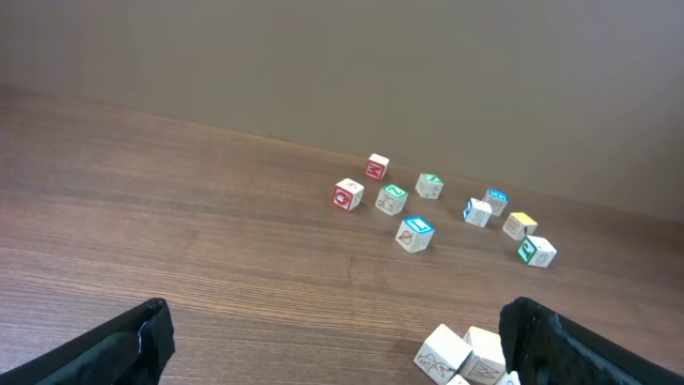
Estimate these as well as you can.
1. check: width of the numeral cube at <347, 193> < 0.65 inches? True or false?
False
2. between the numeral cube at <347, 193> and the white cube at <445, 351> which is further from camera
The numeral cube
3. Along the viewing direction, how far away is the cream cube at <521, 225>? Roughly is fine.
20 inches
